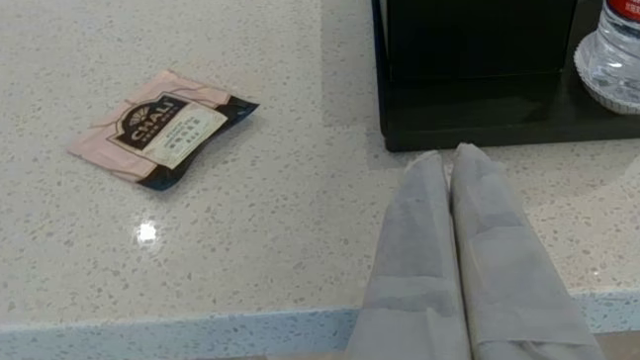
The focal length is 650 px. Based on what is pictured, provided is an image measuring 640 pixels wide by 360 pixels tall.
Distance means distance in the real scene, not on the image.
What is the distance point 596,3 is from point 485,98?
0.495ft

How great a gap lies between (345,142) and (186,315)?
0.477ft

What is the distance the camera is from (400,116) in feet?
1.332

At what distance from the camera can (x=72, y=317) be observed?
0.325m

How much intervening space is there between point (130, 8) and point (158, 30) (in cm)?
4.9

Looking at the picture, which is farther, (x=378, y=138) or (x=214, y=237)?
(x=378, y=138)

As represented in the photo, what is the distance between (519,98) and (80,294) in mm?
281

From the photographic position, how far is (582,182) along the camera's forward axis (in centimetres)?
35.4

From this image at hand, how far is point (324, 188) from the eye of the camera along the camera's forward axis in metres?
0.373

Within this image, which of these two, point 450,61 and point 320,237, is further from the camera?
point 450,61

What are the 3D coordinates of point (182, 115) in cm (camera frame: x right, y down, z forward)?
(-8.4, -4.0, 42.0)

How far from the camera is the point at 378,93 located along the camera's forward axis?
411mm

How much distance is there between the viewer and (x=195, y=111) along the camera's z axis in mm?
420

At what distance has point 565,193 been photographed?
0.350 m

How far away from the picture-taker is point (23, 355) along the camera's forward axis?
0.339 metres

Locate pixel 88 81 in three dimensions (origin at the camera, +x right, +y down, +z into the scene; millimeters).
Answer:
(-160, -69, 480)

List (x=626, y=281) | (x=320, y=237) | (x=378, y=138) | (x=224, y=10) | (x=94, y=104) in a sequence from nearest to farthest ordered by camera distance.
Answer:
(x=626, y=281) < (x=320, y=237) < (x=378, y=138) < (x=94, y=104) < (x=224, y=10)

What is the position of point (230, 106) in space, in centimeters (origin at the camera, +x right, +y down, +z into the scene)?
(-5.5, -4.6, 42.4)

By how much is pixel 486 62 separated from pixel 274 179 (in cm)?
15.9

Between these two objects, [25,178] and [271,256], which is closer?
[271,256]

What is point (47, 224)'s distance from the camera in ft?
1.229

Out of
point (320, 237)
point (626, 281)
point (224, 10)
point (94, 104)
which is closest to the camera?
point (626, 281)

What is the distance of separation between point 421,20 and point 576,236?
16.3 centimetres
